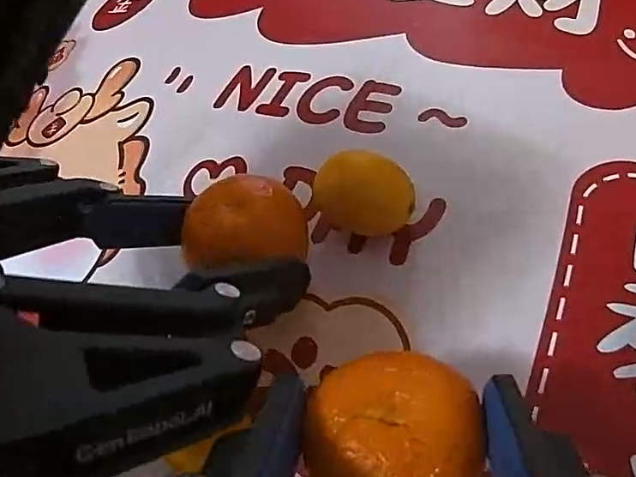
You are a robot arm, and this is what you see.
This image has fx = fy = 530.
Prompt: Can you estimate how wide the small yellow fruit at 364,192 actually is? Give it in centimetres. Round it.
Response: about 4 cm

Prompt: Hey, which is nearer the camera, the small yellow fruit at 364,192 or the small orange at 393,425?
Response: the small orange

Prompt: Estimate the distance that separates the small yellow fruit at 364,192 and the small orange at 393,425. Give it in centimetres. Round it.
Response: about 9 cm

